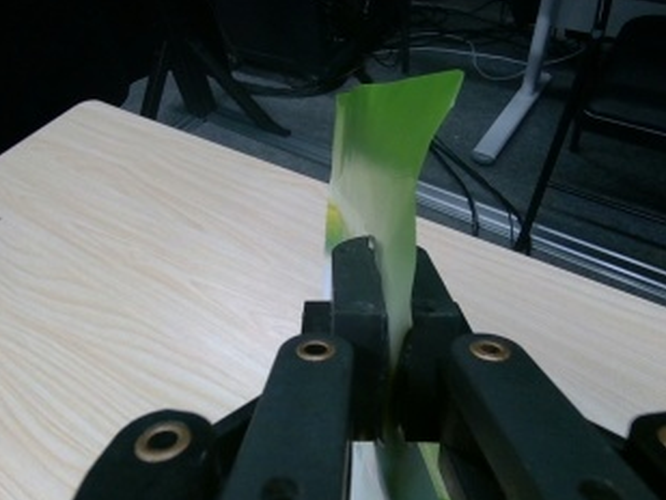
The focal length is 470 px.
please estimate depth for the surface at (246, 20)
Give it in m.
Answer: 1.601
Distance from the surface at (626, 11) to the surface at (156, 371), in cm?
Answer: 129.3
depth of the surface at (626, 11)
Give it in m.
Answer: 1.104
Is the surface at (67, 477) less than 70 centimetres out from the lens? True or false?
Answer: true
